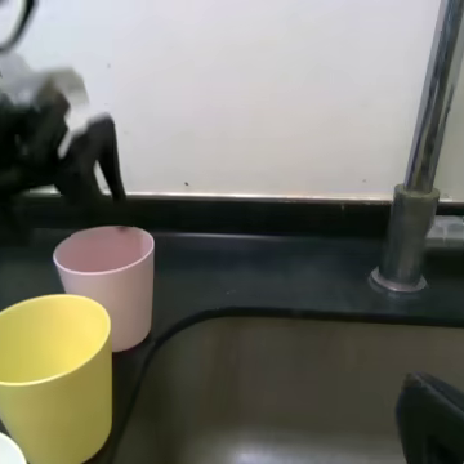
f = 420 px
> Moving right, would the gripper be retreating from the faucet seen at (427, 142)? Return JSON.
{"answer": false}
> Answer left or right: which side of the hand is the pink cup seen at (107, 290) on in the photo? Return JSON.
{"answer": "left"}
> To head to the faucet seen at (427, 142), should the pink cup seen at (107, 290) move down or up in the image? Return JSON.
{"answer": "up"}
